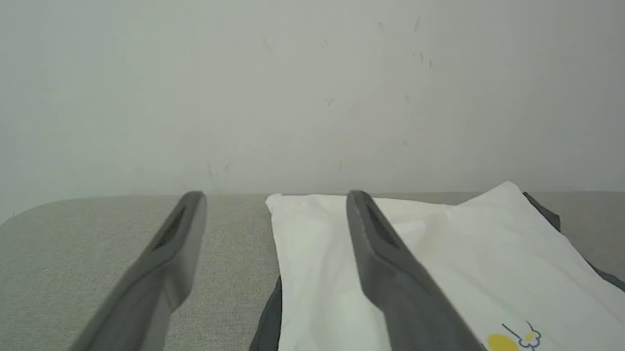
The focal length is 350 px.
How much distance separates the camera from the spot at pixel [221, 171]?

65.8 centimeters.

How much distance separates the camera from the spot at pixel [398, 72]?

60.9 centimeters.

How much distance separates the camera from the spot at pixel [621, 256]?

40.3 centimeters.

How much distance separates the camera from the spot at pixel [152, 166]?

64.1 centimeters.

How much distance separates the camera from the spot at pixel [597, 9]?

59.4 centimeters.

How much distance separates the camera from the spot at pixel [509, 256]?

38.2 centimeters.

